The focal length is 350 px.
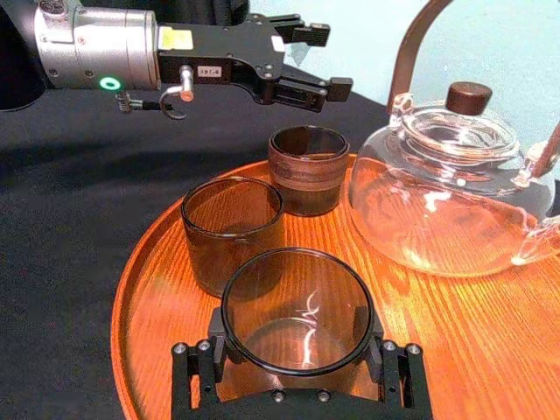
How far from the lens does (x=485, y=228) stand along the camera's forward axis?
0.22 metres

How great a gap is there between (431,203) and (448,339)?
87mm

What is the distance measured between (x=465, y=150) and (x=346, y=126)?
277 mm

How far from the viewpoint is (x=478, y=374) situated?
0.642 ft

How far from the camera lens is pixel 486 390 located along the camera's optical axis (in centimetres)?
18.8

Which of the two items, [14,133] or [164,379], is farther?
[14,133]

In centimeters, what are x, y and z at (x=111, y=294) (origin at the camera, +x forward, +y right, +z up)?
(24.4, -12.1, -5.6)

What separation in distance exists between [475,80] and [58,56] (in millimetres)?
448

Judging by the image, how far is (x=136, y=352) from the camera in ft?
0.67

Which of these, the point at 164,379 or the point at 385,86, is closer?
the point at 164,379

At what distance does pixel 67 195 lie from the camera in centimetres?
34.4

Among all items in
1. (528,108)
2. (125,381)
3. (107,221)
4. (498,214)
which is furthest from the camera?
(528,108)

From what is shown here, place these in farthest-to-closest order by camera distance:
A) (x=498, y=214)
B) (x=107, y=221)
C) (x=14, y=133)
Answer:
(x=14, y=133), (x=107, y=221), (x=498, y=214)

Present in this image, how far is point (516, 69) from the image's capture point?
0.39 meters

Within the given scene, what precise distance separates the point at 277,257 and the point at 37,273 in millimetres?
201

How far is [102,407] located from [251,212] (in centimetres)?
15.3

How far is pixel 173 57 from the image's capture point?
26.0 cm

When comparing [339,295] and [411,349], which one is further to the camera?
[339,295]

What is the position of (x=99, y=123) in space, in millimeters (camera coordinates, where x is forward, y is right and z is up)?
(492, -263, 132)

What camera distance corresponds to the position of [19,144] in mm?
436

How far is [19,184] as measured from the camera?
361 millimetres

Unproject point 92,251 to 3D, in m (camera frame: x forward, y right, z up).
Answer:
(0.280, -0.155, -0.030)

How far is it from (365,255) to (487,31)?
1.088 feet
